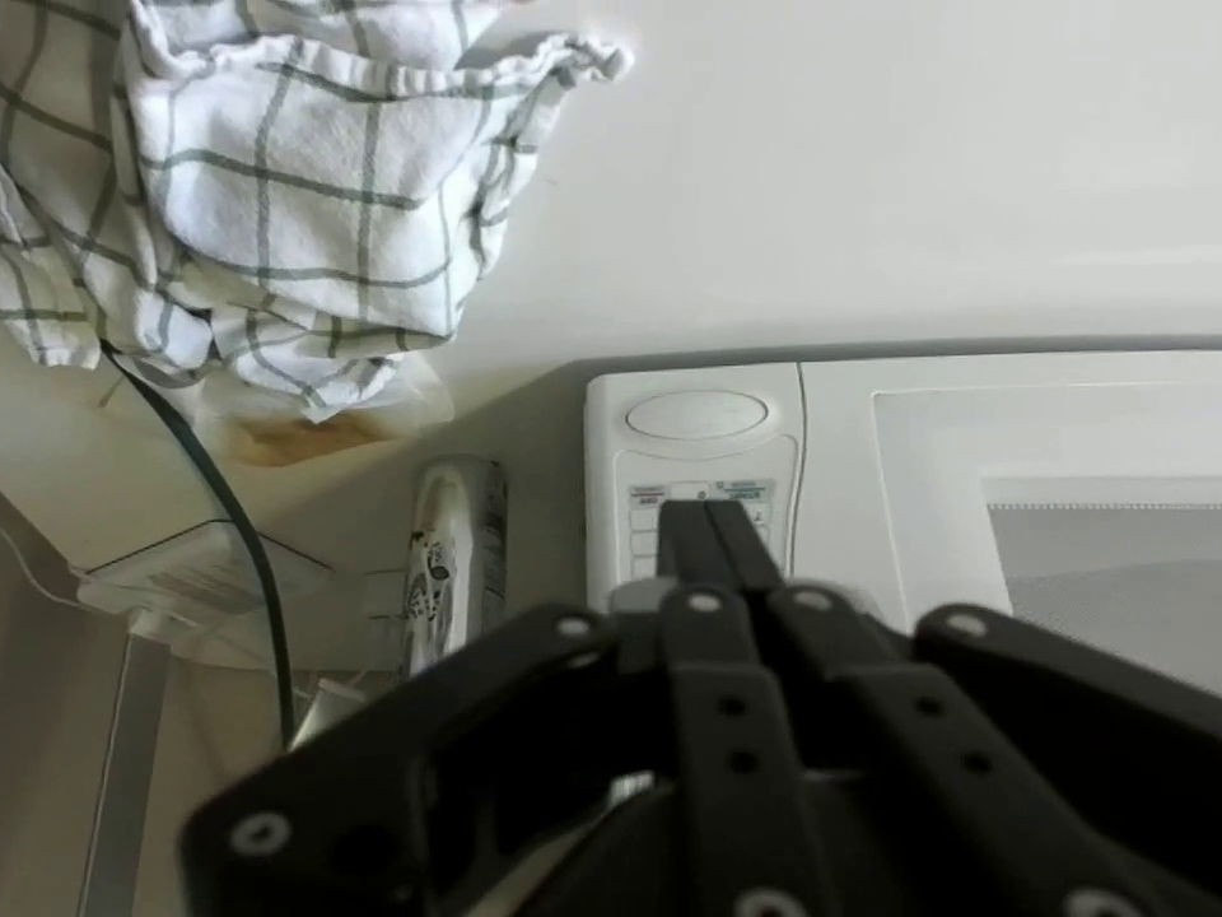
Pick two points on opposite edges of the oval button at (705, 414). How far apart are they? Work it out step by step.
Actual size ≈ 6.5 cm
Opposite edges: (626, 419), (767, 411)
Size in pixels = √((767 - 626)² + (419 - 411)²) = 141 px
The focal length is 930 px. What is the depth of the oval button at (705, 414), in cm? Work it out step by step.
Distance from the camera = focal length × actual size / size in pixels = 930 × 6.5 / 141 = 42.9 cm
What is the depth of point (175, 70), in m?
0.277
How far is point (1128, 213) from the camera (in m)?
0.379
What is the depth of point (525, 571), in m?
0.682
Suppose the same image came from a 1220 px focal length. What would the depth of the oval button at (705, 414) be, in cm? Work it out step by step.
Distance from the camera = focal length × actual size / size in pixels = 1220 × 6.5 / 141 = 56.2 cm
